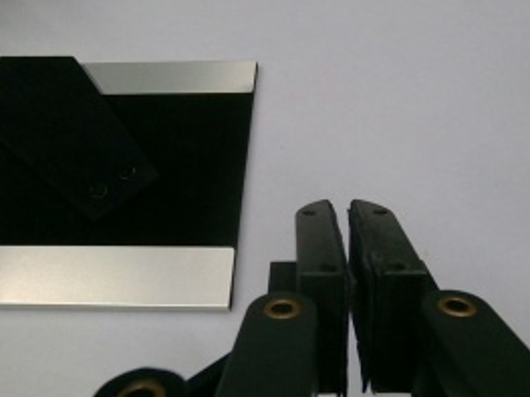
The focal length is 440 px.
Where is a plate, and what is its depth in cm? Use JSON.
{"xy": [79, 196], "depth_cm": 22.2}
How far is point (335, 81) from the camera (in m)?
0.267
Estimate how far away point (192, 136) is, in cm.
24.3
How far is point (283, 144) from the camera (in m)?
0.242
